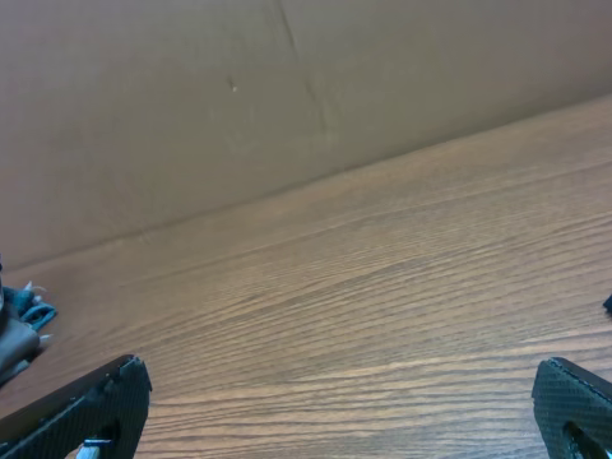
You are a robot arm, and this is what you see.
lens-to-surface at x=189, y=328 distance: 18 inches
the surface at x=156, y=420 camera distance: 14 inches
depth reading for the surface at x=582, y=269: 12 inches
nearer of the surface at x=515, y=163 and the surface at x=552, y=378: the surface at x=552, y=378
the surface at x=344, y=140 or the surface at x=602, y=343 nearer camera: the surface at x=602, y=343
